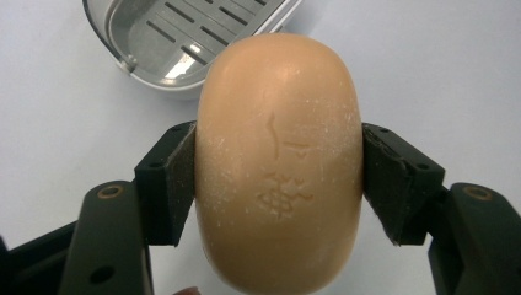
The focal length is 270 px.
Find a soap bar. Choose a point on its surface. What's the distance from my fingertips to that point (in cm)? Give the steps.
Where the fingertips would meet: at (272, 136), depth ~ 10.8 cm
Soap bar: at (279, 129), depth ~ 7.6 cm
Ahead = object depth - fingertip depth = 7.6 - 10.8 = -3.2 cm
Right of the fingertips ~ 0.1 cm
Down from the fingertips ~ 0.0 cm
Straight-line distance = sqrt(ahead**2 + right**2 + down**2) = sqrt((-3.2)**2 + 0.1**2 + 0.0**2) = 3.2 cm
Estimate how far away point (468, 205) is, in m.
0.064
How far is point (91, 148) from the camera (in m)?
0.177
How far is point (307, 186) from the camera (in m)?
0.077
